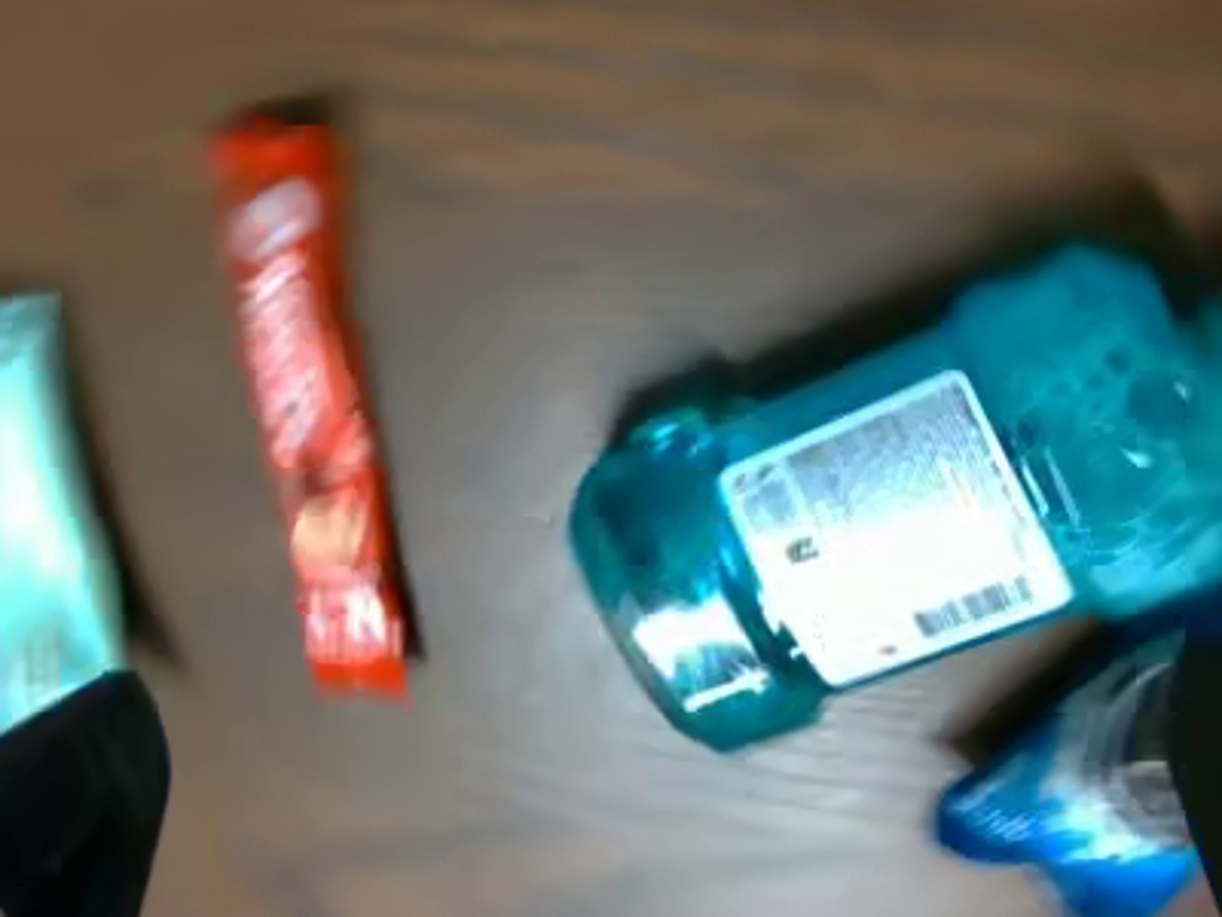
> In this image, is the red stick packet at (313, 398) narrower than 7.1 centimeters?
Yes
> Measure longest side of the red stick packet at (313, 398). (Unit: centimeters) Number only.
15.5
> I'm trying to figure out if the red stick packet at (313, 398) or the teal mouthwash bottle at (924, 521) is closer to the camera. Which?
teal mouthwash bottle
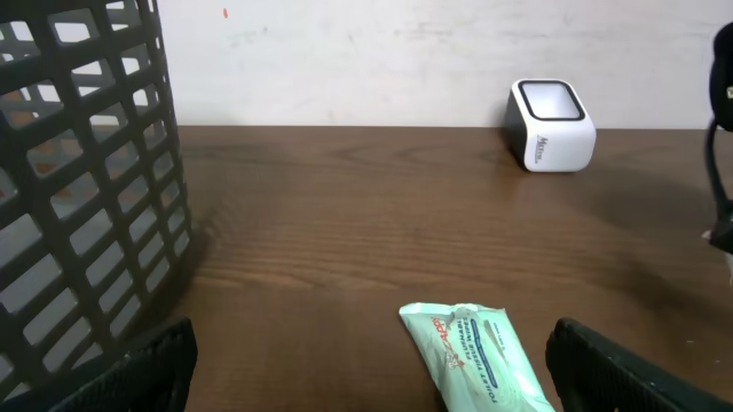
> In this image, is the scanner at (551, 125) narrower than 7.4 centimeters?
No
